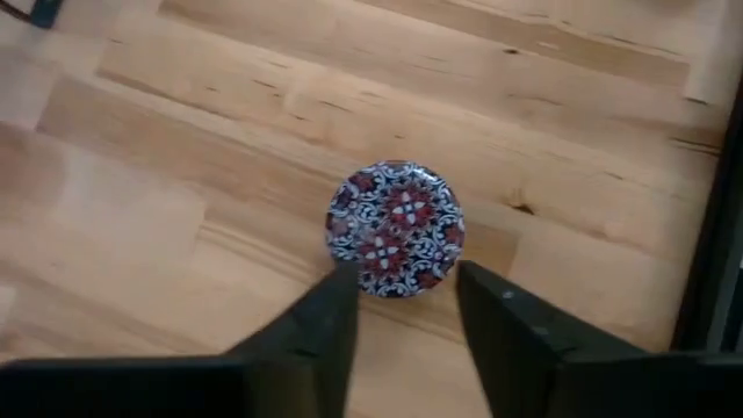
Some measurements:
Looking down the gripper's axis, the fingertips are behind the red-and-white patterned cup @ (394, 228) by 5.4 cm.
